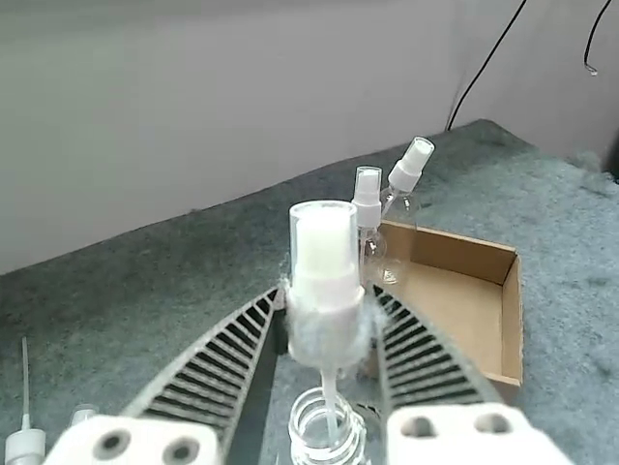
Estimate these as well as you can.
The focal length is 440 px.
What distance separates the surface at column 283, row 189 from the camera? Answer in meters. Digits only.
0.545
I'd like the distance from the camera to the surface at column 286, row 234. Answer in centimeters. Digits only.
47.7
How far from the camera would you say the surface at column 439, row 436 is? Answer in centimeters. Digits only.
7.4
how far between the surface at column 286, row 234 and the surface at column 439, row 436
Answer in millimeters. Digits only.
407
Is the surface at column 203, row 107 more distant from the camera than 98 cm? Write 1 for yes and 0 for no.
0
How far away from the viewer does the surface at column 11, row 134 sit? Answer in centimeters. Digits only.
35.6
